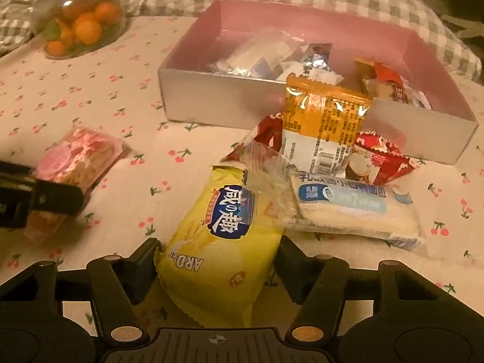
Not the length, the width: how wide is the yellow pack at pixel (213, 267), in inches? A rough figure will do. ~2in.
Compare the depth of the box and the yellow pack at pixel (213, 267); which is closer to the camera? The yellow pack.
